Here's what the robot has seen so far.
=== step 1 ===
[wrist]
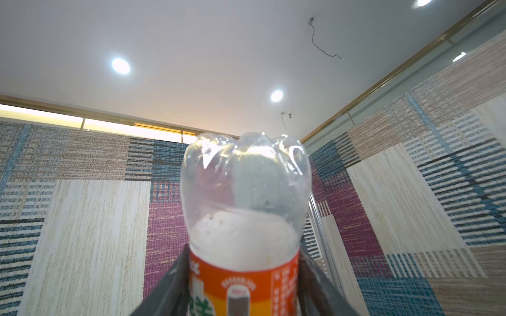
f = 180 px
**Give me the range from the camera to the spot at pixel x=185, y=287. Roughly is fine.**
From the viewpoint of this photo, the spot at pixel x=185, y=287 is 78 mm away.

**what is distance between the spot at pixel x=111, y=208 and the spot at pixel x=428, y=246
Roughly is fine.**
The vector from the spot at pixel x=111, y=208 to the spot at pixel x=428, y=246 has a length of 877 mm.

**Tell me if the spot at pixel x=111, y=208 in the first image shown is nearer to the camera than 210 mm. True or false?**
False.

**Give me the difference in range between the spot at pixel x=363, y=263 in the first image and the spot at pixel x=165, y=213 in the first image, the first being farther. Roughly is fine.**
Relative to the camera, the spot at pixel x=363, y=263 in the first image is deeper than the spot at pixel x=165, y=213 in the first image by 141 mm.

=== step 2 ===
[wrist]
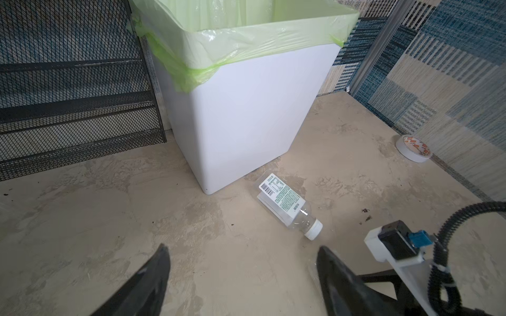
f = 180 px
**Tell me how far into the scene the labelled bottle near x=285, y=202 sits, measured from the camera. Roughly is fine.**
The estimated depth of the labelled bottle near x=285, y=202 from the camera is 371 mm.

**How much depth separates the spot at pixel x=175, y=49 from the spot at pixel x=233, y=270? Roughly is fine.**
Measured from the camera, the spot at pixel x=233, y=270 sits behind the spot at pixel x=175, y=49 by 139 mm.

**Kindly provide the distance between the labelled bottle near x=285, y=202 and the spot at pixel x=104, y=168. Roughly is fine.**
The vector from the labelled bottle near x=285, y=202 to the spot at pixel x=104, y=168 has a length of 420 mm.

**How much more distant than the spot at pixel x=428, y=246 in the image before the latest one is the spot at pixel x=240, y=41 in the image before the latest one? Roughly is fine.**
Measured from the camera, the spot at pixel x=240, y=41 in the image before the latest one sits behind the spot at pixel x=428, y=246 in the image before the latest one by 964 mm.

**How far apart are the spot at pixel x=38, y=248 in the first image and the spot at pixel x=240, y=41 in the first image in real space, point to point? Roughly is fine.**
Going straight from the spot at pixel x=38, y=248 in the first image to the spot at pixel x=240, y=41 in the first image covers 1578 mm.

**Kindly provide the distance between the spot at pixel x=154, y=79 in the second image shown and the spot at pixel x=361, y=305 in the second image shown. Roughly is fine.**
Taking depth into account, the spot at pixel x=154, y=79 in the second image shown and the spot at pixel x=361, y=305 in the second image shown are 462 mm apart.

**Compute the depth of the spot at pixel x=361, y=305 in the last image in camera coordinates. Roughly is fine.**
The estimated depth of the spot at pixel x=361, y=305 in the last image from the camera is 62 mm.

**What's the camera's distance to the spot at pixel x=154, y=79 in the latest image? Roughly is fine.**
As far as I can tell, the spot at pixel x=154, y=79 in the latest image is 399 mm from the camera.

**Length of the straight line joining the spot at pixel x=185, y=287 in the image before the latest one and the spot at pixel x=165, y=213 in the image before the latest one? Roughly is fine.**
In the real scene, the spot at pixel x=185, y=287 in the image before the latest one and the spot at pixel x=165, y=213 in the image before the latest one are separated by 480 mm, point to point.

